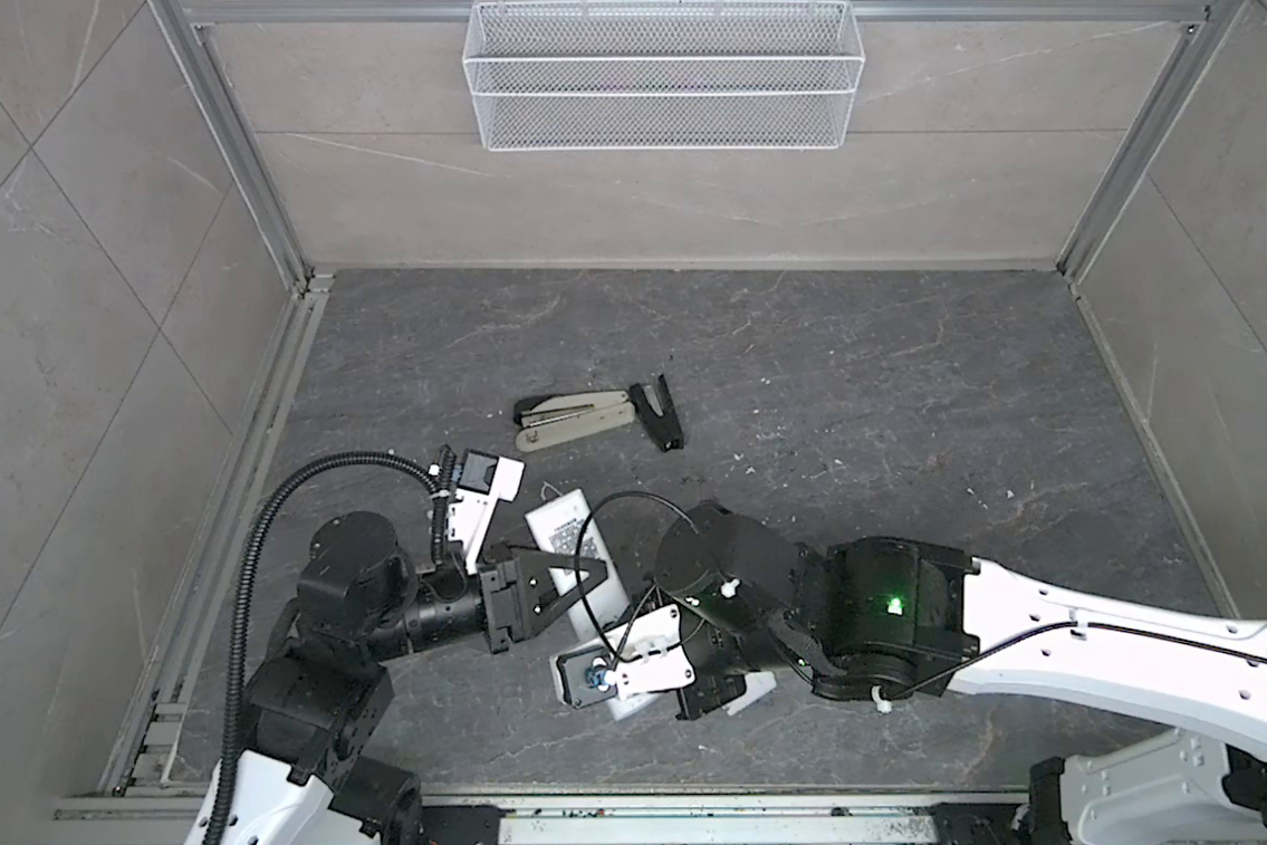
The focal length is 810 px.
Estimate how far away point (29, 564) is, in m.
0.745
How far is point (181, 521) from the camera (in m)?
0.982
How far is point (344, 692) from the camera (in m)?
0.539
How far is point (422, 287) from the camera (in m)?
1.213
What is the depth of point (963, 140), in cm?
109.6
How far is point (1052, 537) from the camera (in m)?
0.959
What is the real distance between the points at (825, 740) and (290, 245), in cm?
97.3
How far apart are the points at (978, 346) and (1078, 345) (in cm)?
14.4
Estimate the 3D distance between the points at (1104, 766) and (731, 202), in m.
0.800
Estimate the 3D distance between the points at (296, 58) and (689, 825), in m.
0.963
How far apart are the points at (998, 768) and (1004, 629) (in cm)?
48.1
